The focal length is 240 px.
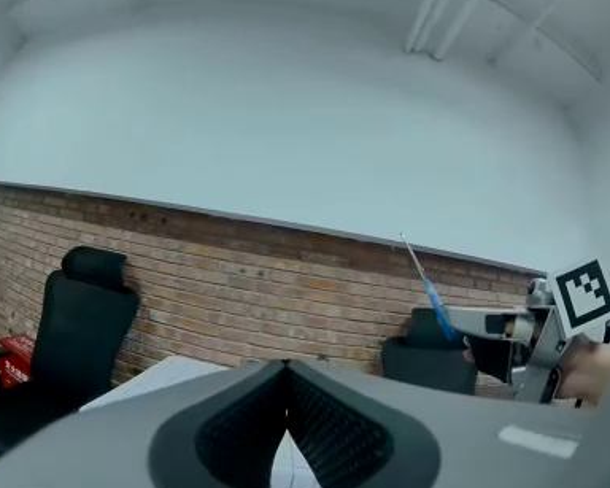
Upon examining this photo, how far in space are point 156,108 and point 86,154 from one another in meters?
0.46

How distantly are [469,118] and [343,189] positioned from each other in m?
0.99

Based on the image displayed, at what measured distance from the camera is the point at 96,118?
971 mm

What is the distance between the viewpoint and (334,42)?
48.12 inches

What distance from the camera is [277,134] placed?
104.5cm

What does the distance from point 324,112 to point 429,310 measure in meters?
1.06

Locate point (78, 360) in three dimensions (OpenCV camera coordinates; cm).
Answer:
(-94.6, 50.3, 70.4)

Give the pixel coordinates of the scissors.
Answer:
(437,307)

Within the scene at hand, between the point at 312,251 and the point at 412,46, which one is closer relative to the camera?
the point at 312,251

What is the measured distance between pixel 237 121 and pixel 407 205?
882 mm

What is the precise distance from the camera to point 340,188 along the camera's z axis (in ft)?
3.35

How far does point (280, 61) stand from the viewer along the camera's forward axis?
1.14 meters

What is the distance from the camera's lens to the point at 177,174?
0.96 m

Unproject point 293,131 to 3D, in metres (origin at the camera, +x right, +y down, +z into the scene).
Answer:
(-0.050, -0.528, 1.056)

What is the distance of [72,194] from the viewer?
1011 mm

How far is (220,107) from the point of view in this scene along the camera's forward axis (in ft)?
3.43
